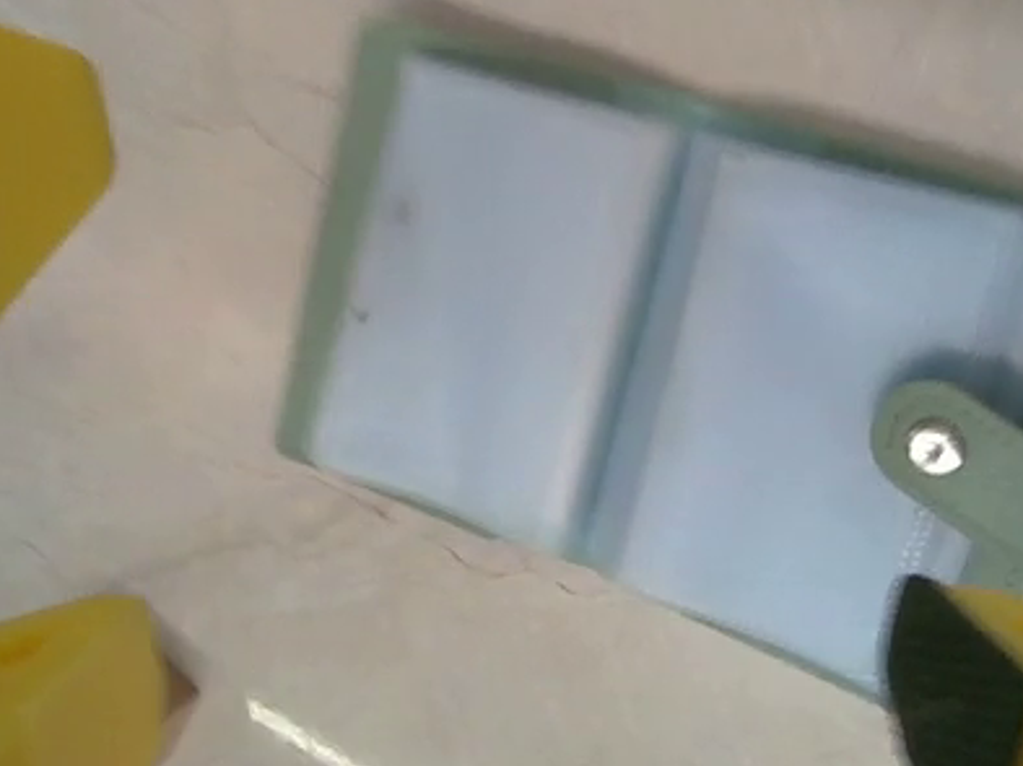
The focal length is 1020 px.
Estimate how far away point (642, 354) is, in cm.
20.5
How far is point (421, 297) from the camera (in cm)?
23.2
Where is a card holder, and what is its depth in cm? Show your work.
Location: (642, 328)
Endpoints: (653, 595), (779, 123)
Size in pixels = sqrt((779 - 653)**2 + (595 - 123)**2) = 489 px
Real size ~ 10.1 cm
Distance from the camera = focal length * real size / size in pixels = 1020 * 10.1 / 489 = 21.1 cm
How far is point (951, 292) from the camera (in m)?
0.178
